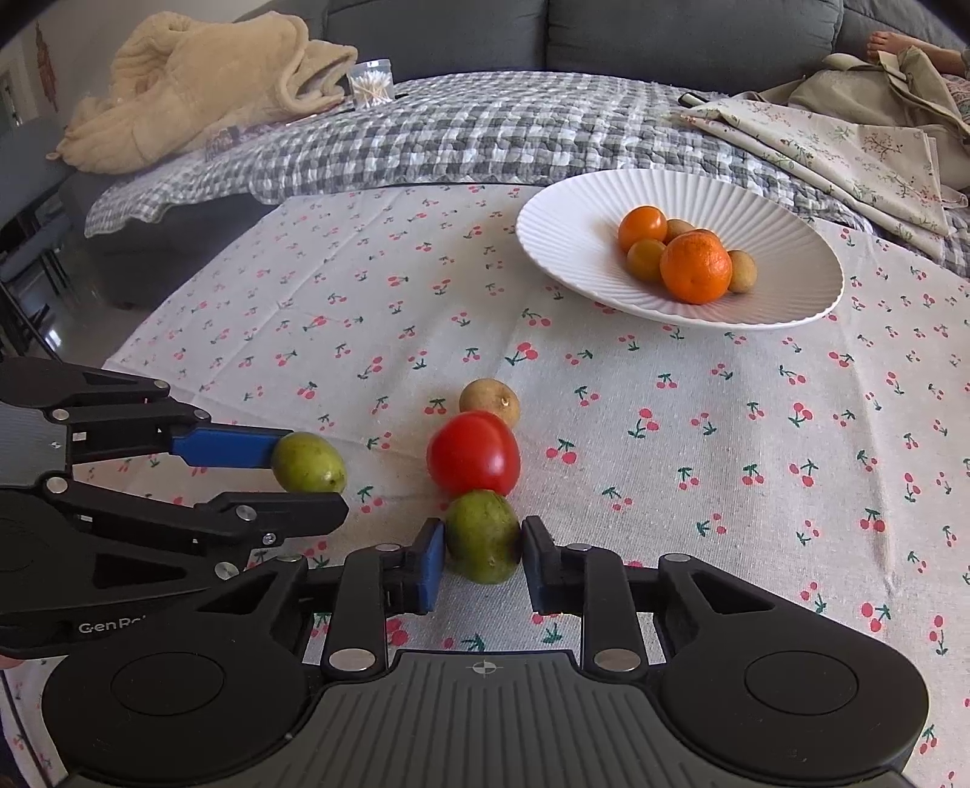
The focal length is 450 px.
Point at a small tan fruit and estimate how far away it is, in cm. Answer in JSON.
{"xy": [490, 402], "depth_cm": 19.8}
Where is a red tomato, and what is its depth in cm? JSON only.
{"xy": [473, 453], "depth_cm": 17.3}
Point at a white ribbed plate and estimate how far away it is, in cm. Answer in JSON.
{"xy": [563, 230], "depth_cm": 28.1}
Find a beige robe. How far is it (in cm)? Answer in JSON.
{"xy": [200, 79], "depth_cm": 72.2}
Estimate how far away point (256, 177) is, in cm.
51.1
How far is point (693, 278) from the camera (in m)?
0.22
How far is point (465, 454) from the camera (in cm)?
17.3
